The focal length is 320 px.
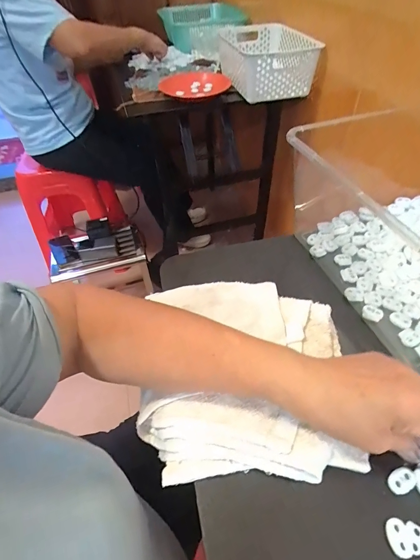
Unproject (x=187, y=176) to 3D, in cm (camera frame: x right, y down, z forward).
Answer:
(-9.4, -44.0, 135.5)

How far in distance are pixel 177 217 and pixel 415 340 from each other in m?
1.394

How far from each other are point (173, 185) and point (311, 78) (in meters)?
0.719

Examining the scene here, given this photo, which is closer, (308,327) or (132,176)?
(308,327)

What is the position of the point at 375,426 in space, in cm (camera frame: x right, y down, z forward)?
(11.8, 10.4, 22.8)

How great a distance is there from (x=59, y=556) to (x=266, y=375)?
6.60 inches

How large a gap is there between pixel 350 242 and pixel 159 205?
3.996ft

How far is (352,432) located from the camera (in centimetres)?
23.5

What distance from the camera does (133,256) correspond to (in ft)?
3.645

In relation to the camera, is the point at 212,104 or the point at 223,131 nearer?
the point at 212,104

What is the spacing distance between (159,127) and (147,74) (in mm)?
194

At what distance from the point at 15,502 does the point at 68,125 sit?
1.134m

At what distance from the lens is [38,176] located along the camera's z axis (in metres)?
1.191

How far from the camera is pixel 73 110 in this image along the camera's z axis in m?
1.050

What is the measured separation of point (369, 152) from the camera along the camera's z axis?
790 mm

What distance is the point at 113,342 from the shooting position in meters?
0.282

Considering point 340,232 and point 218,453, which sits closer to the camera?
point 218,453

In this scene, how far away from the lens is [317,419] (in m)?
0.243

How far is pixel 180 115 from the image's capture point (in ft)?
3.103

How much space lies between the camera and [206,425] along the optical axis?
28.3cm

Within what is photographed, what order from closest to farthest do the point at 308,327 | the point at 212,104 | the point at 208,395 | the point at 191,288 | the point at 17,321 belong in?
the point at 17,321
the point at 208,395
the point at 308,327
the point at 191,288
the point at 212,104

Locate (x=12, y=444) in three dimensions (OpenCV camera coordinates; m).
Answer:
(-0.115, 0.096, 0.186)

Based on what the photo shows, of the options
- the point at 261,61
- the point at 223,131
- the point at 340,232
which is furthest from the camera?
the point at 223,131
